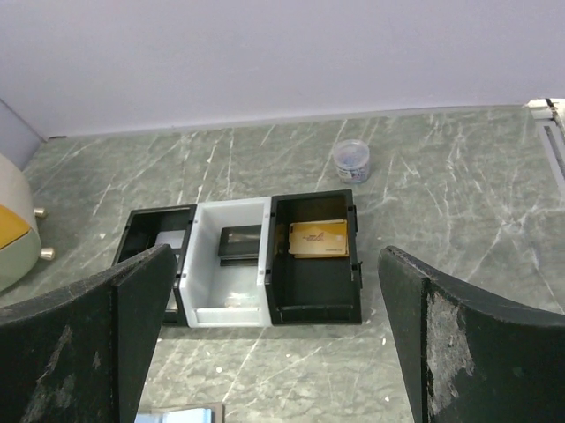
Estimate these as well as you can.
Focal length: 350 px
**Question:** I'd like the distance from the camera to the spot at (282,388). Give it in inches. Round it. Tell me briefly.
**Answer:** Relative to the camera, the spot at (282,388) sits at a depth of 18 in.

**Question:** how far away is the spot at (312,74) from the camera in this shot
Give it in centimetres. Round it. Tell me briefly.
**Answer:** The spot at (312,74) has a depth from the camera of 65 cm.

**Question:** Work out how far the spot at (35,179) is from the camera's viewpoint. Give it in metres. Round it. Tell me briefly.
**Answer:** The z-distance from the camera to the spot at (35,179) is 0.80 m.

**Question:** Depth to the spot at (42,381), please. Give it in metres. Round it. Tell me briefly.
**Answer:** The estimated depth of the spot at (42,381) from the camera is 0.07 m.

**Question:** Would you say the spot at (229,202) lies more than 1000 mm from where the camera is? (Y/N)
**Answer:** N.

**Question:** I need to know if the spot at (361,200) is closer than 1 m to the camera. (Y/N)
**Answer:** Y.

